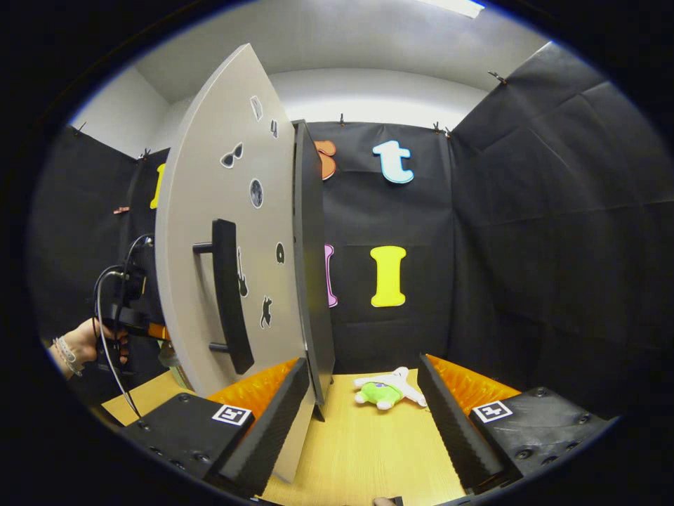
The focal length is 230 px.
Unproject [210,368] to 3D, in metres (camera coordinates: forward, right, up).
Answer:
(0.139, -0.105, -0.103)

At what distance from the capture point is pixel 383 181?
3.078ft

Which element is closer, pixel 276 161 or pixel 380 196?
pixel 276 161

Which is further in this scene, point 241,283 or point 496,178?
point 496,178

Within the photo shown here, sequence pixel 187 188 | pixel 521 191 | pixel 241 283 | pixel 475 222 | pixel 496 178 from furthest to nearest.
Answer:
pixel 475 222, pixel 496 178, pixel 521 191, pixel 241 283, pixel 187 188

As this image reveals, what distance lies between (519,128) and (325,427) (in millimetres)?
1236

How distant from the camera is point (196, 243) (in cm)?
15.2

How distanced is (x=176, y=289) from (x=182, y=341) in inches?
1.63

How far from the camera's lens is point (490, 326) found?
66.9cm

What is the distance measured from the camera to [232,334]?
146 mm

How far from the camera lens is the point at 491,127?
1.988 ft

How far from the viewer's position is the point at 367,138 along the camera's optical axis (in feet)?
3.132

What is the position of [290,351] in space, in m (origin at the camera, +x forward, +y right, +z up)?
(0.348, -0.084, -0.190)

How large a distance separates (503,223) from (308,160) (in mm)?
676

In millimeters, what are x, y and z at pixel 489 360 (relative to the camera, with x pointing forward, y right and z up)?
(635, 583, -479)

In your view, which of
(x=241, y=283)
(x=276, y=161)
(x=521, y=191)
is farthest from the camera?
(x=521, y=191)

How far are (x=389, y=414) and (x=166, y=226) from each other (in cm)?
70.0

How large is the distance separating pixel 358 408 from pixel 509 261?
739mm

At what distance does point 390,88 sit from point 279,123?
1.244m

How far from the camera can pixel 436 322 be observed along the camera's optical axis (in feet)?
3.019

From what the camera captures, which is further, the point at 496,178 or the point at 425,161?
the point at 425,161

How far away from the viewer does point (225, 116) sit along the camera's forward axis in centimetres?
17.0

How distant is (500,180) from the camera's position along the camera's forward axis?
622 millimetres
